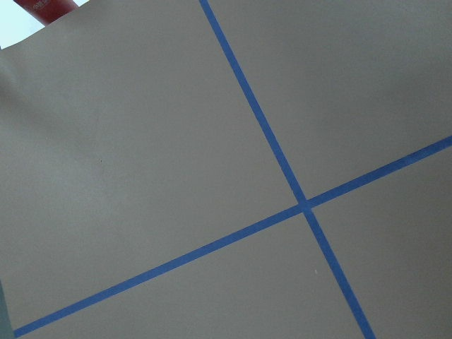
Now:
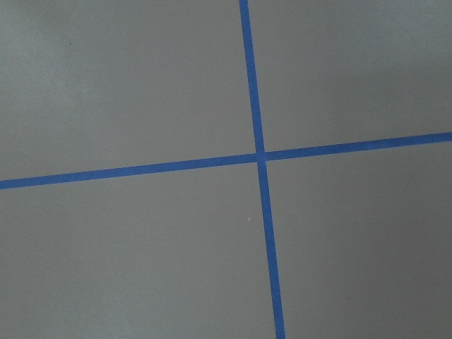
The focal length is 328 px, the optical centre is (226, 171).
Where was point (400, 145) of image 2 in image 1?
[441, 148]
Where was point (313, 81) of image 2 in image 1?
[329, 118]
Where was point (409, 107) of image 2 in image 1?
[435, 109]
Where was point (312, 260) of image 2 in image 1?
[397, 296]
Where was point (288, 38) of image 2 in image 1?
[291, 88]
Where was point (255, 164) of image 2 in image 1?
[301, 215]
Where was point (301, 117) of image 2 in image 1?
[331, 155]
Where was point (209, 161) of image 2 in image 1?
[256, 226]
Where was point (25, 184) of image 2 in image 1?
[95, 301]
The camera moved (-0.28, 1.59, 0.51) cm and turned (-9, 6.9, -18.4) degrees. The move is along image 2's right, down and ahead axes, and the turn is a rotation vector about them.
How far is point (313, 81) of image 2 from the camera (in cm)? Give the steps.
In image 1: (329, 118)
Lens distortion: small
With the camera's turn undone = (329, 118) rotated by (9, -6.9, 18.4) degrees = (309, 96)
Parallax in y = 96 - 81 = 15 px
Pixels from centre = 96 - 171 = -75 px
Depth = (focal length * move down - pixels from centre * move ahead) / parallax = (328 * 1.59 - (-75) * 0.51) / 15 = (521.52 - (-38.25)) / 15 = 559.77 / 15 = 37.3 cm
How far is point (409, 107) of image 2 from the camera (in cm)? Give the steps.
In image 1: (435, 109)
Lens distortion: small
With the camera's turn undone = (435, 109) rotated by (9, -6.9, 18.4) degrees = (404, 122)
Parallax in y = 122 - 107 = 15 px
Pixels from centre = 122 - 171 = -49 px
Depth = (focal length * move down - pixels from centre * move ahead) / parallax = (328 * 1.59 - (-49) * 0.51) / 15 = (521.52 - (-24.99)) / 15 = 546.51 / 15 = 36.4 cm
